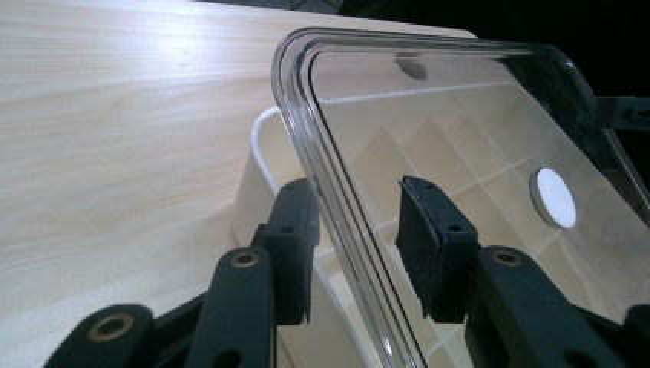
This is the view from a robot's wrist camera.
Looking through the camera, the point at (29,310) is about 14 centimetres away.
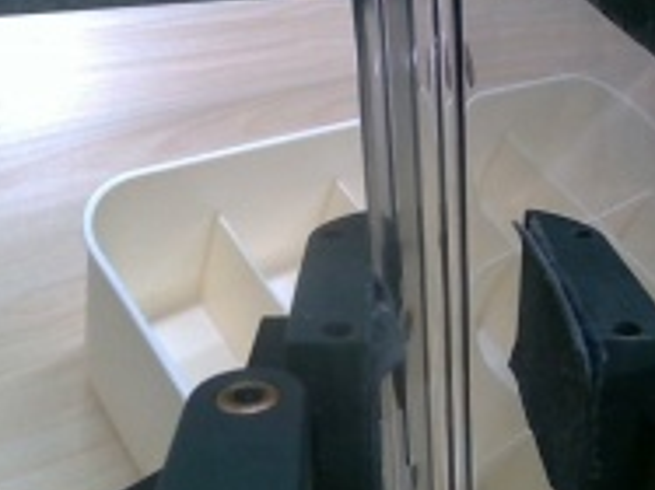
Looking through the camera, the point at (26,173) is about 33 centimetres away.
